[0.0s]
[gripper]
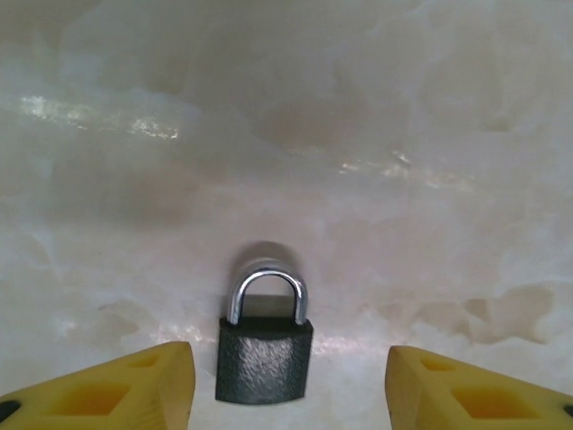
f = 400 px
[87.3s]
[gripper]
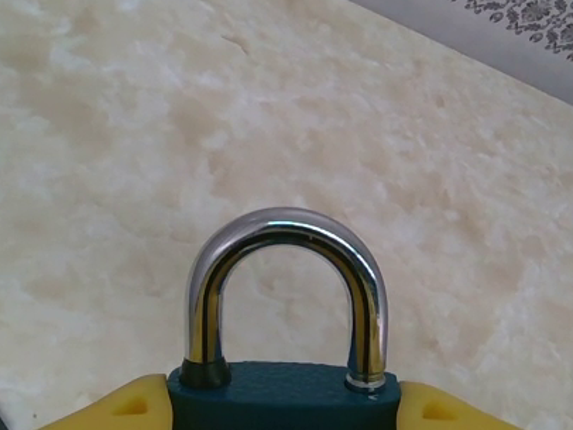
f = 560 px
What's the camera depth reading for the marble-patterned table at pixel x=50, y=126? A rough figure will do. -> 0.39 meters
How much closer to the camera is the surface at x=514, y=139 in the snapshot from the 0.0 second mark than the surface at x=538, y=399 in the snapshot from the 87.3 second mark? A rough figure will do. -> 0.36 meters
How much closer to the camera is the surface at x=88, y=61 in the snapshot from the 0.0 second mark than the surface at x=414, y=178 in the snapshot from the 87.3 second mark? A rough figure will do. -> 0.42 meters
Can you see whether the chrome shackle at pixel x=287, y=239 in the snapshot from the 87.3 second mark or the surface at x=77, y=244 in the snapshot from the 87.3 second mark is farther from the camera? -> the surface at x=77, y=244 in the snapshot from the 87.3 second mark
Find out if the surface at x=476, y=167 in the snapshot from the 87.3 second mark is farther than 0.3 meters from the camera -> yes
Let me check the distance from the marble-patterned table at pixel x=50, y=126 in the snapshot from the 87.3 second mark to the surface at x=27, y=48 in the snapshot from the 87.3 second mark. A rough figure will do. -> 0.07 meters
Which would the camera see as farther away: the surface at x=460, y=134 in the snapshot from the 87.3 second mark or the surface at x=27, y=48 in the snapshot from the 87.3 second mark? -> the surface at x=460, y=134 in the snapshot from the 87.3 second mark
